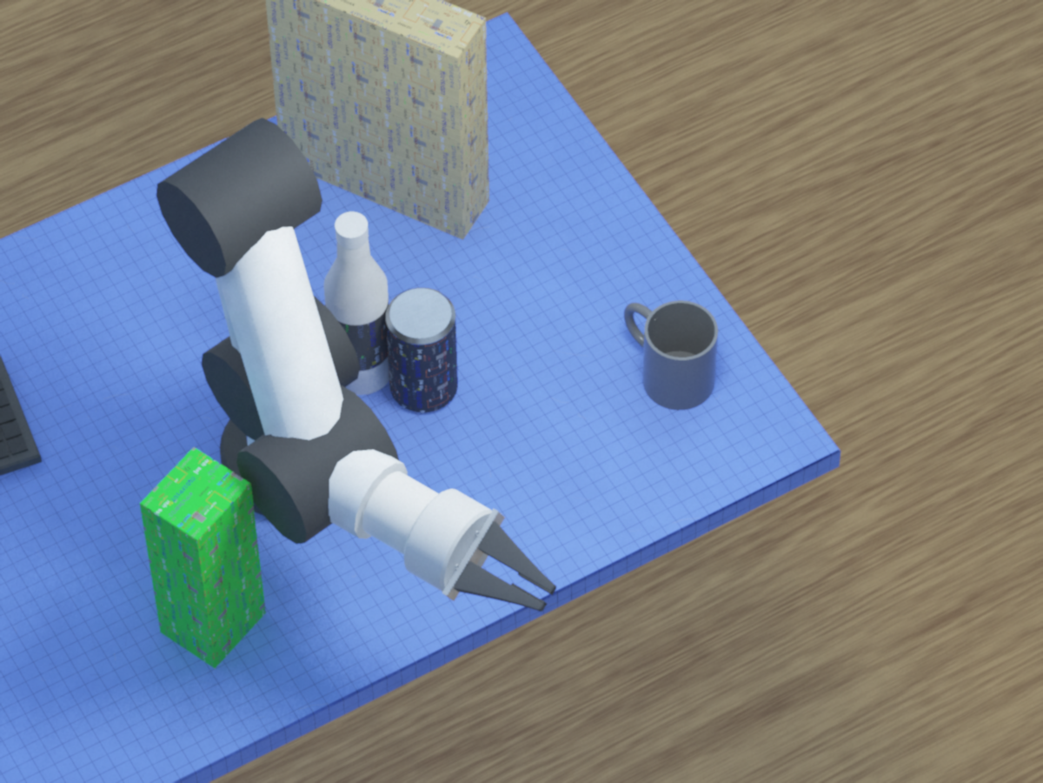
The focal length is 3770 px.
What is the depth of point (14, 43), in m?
5.005
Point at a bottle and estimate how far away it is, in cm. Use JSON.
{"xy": [360, 301], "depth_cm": 352.5}
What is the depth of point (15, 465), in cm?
358.6
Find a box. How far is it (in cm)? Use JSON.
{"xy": [388, 102], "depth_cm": 363.0}
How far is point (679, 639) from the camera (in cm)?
447.4
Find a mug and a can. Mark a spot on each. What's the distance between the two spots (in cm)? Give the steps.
Mug: at (676, 352), depth ≈ 366.5 cm
Can: at (421, 350), depth ≈ 354.0 cm
Difference across the image ≈ 24.4 cm
Depth difference = 366.5 - 354.0 = 12.5 cm
Distance = sqrt(difference across the image^2 + depth difference^2) = sqrt(24.4^2 + 12.5^2) = 27.4 cm
